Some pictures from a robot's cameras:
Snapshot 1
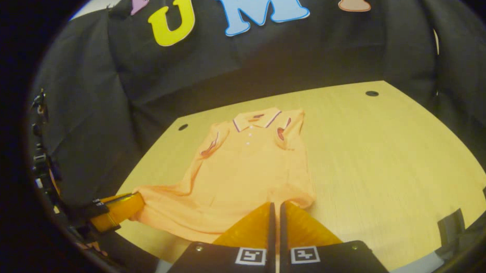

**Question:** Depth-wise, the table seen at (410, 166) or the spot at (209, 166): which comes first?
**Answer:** the table seen at (410, 166)

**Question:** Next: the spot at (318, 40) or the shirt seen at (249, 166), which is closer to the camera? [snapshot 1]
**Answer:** the shirt seen at (249, 166)

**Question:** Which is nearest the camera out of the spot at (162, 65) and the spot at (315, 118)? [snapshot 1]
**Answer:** the spot at (315, 118)

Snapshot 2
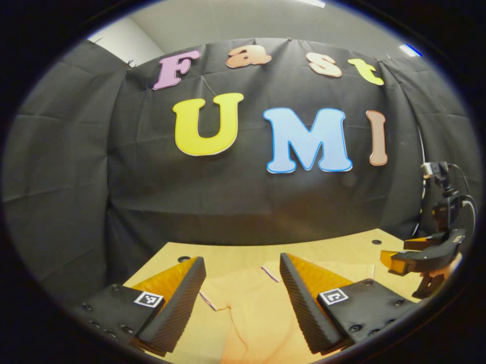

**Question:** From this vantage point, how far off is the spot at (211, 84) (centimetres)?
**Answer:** 79.3 cm

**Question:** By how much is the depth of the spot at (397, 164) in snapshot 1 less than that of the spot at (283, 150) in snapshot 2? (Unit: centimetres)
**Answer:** 48.2 cm

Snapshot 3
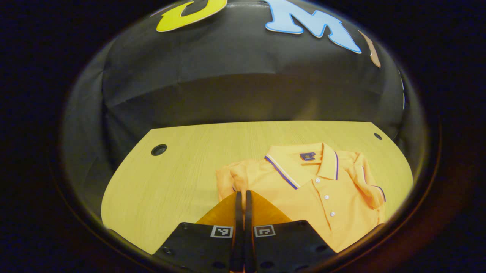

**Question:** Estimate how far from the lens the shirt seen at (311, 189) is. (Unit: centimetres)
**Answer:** 18.7 cm

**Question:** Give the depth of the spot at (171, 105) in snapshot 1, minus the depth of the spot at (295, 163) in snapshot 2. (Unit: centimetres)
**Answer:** 17.4 cm

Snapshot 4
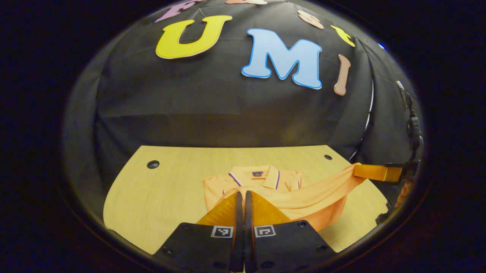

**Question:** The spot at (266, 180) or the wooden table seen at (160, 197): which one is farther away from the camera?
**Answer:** the spot at (266, 180)

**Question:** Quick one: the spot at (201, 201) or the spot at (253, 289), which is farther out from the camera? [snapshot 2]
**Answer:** the spot at (201, 201)

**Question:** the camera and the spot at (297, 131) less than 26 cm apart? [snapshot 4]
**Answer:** no

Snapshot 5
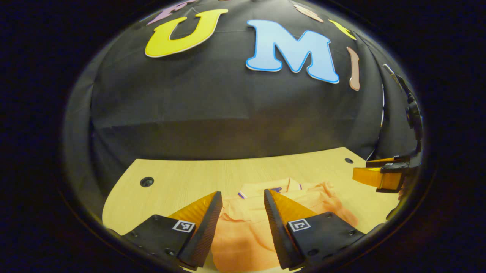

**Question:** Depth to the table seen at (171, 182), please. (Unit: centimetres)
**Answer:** 34.4 cm

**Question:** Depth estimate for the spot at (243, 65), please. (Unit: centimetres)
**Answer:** 35.1 cm

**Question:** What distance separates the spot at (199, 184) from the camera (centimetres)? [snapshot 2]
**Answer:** 76.0 cm

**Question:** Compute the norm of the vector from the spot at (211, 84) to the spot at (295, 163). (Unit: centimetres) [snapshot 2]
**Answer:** 71.4 cm

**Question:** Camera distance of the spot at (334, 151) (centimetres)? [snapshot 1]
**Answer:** 34.3 cm

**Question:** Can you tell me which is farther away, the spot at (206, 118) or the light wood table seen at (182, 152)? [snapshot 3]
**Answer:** the spot at (206, 118)

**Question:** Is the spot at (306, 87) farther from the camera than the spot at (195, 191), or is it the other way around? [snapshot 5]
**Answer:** the spot at (306, 87)

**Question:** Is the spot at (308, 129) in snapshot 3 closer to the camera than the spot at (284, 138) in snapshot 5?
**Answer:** yes

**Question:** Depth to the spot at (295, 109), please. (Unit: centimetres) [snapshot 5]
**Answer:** 43.0 cm

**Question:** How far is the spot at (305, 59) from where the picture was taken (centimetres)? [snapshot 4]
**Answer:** 43.0 cm

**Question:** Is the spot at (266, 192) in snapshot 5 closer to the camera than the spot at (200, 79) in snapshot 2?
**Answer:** yes

